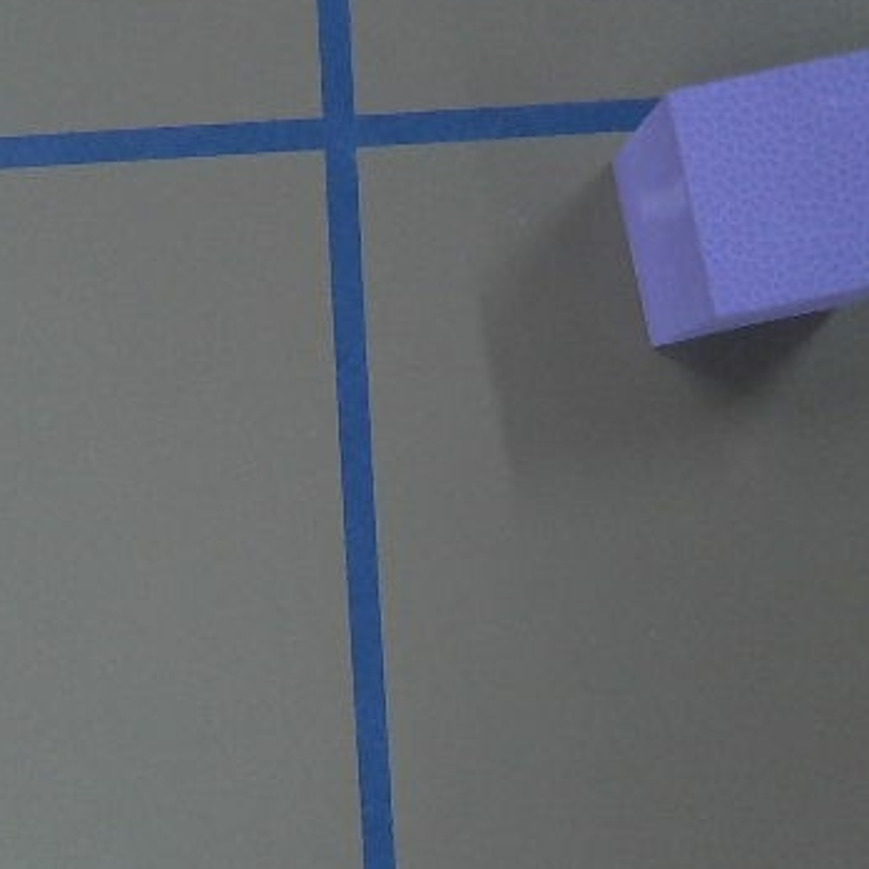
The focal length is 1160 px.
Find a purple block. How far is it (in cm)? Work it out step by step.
Position in the image: (770, 187)
Endpoints: (748, 75), (799, 313)
Apparent span = √((799 − 748)² + (313 − 75)²) = 243 px
Actual span ≈ 6.4 cm
Depth = focal length × actual span / apparent span = 1160 × 6.4 / 243 = 30.6 cm
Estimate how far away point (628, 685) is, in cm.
36.1
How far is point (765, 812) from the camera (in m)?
0.36
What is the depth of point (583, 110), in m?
0.36
